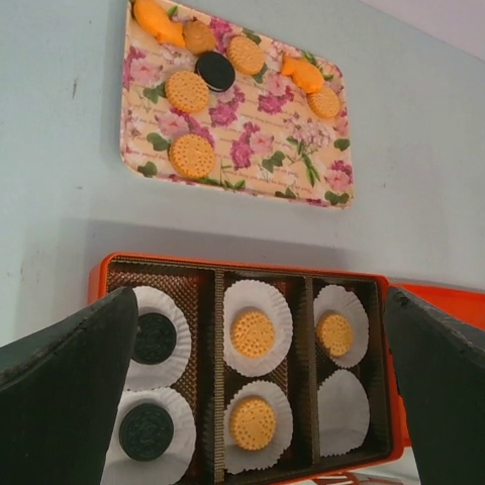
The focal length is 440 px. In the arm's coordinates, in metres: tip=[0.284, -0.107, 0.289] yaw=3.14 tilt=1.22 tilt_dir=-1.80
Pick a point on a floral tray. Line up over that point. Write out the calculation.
Floral tray: pixel (288, 141)
Going straight down, the gripper lands at: (97, 338)
Error right in the image ≈ 0.203 m
Error up in the image ≈ 0.243 m
Image right, in the arm's axes = (cos(yaw), sin(yaw)) = (cos(3.14), sin(3.14)) = (-1.000, 0.002)
Image up, in the arm's axes = (-sin(yaw), cos(yaw)) = (-0.002, -1.000)
Move = error right × image right + error up × image up = 0.203 × (-1.000, 0.002) + 0.243 × (-0.002, -1.000) = (-0.203, -0.243) m
Goal = tip + move = (0.284, -0.107) + (-0.203, -0.243) = (0.081, -0.350) m
Length of the move = √((-0.203)² + (-0.243)²) = 0.317 m
Already lined up (within 0.02 m)? 0.317 ≥ 0.02, so no
